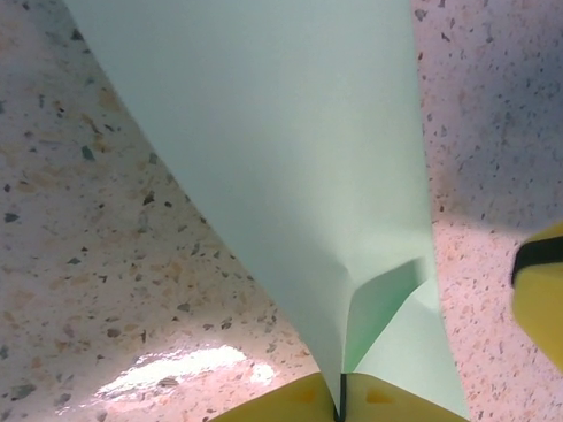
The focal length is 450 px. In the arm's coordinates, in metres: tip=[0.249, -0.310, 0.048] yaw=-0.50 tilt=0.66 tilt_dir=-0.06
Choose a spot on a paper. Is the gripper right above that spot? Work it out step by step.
Paper: at (278, 130)
Going straight down, the gripper lands at: (263, 333)
Offset right in the image: about 0.000 m
Offset up in the image: about 0.055 m
Image right, in the arm's axes = (cos(yaw), sin(yaw)) = (cos(-0.50), sin(-0.50)) = (0.878, -0.479)
Image up, in the arm's axes = (-sin(yaw), cos(yaw)) = (0.479, 0.878)
Move = offset right * image right + offset up * image up = 0.000 * (0.878, -0.479) + 0.055 * (0.479, 0.878) = (0.026, 0.048) m
Goal = tip + move = (0.249, -0.310) + (0.026, 0.048) = (0.275, -0.262) m
Distance to move = sqrt(0.026^2 + 0.048^2) = 0.055 m
Lined up (within 0.02 m)? 0.055 >= 0.02, so no
